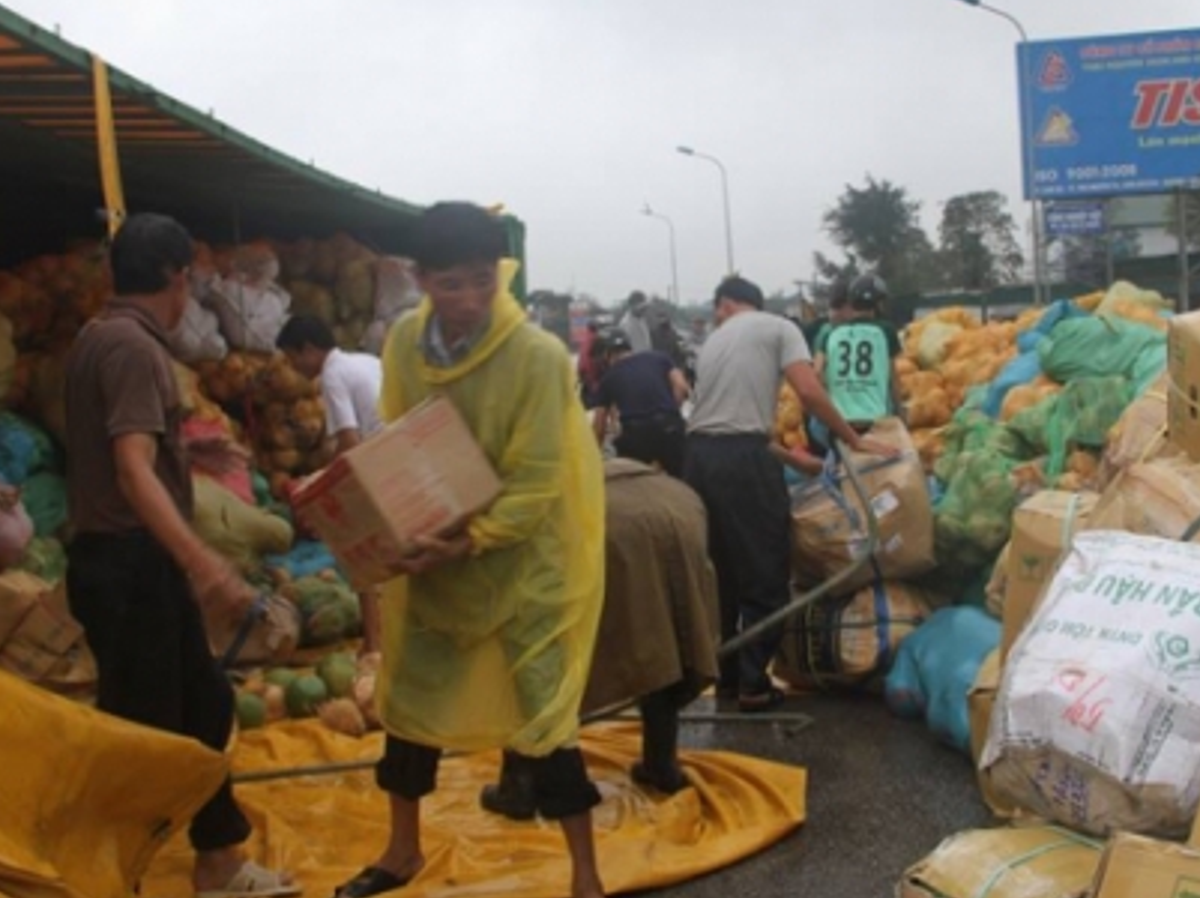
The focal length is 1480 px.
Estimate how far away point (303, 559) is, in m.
7.133
